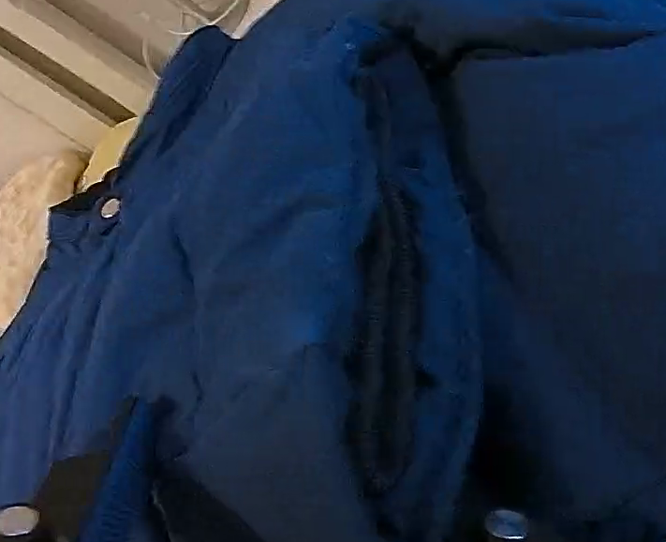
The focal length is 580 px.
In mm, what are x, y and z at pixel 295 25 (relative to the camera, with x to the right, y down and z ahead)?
(-14, -107, 238)

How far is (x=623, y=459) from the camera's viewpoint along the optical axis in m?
0.08

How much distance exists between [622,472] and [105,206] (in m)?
0.30

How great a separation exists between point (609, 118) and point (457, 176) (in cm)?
3.4

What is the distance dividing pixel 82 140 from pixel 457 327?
1115mm

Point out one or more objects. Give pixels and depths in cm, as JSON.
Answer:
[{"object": "jacket", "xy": [585, 233], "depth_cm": 9.2}]

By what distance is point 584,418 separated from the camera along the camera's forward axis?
8.6 cm

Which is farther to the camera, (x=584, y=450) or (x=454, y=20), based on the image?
(x=454, y=20)

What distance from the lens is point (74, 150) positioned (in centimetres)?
105.8

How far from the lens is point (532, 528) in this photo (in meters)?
0.08

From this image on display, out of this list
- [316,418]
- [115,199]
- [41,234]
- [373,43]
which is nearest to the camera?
[316,418]

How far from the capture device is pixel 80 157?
1.06 meters

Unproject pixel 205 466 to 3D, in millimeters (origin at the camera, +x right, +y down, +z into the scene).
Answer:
(-21, 33, 92)

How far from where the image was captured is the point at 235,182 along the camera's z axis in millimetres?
113

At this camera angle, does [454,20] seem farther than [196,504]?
Yes

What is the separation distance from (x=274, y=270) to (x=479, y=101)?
0.06 meters

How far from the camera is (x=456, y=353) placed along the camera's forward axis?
94 millimetres

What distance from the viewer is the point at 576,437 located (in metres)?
0.09
